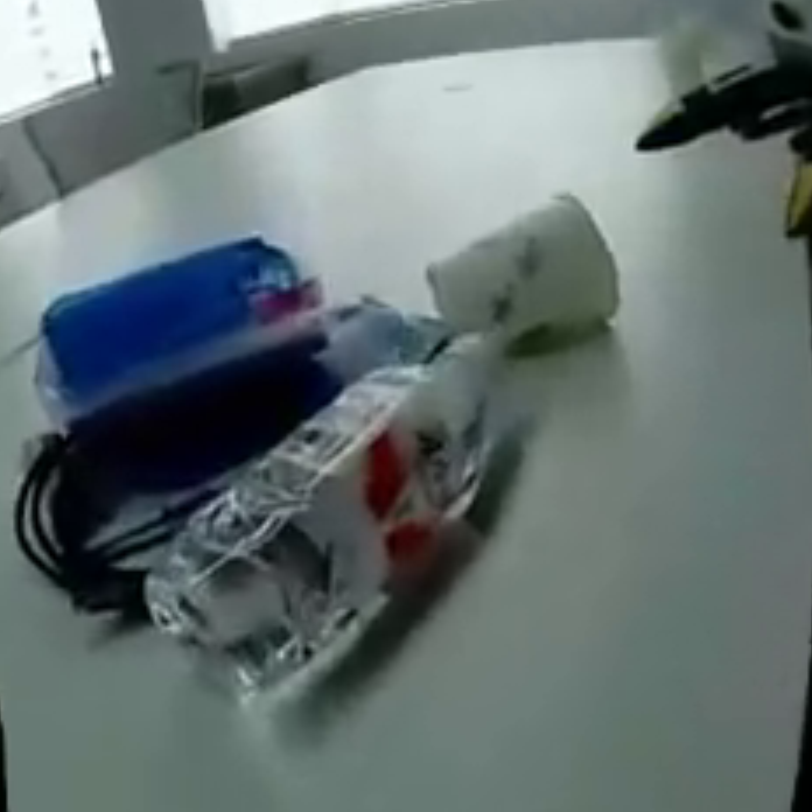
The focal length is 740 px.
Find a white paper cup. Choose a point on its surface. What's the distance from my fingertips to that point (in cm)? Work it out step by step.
Where the fingertips would meet: pixel (435, 643), depth ≈ 12.4 cm
White paper cup: pixel (540, 274), depth ≈ 36.4 cm
Forward = object depth − fingertip depth = 36.4 − 12.4 = 24.0 cm
Right of the fingertips ≈ 4.7 cm
Down from the fingertips ≈ -9.1 cm
Distance = √(forward² + right² + down²) = √(24.0² + 4.7² + (-9.1)²) = 26.1 cm
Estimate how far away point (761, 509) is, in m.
0.26
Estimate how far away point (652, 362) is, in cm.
36.2
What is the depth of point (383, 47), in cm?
256.5
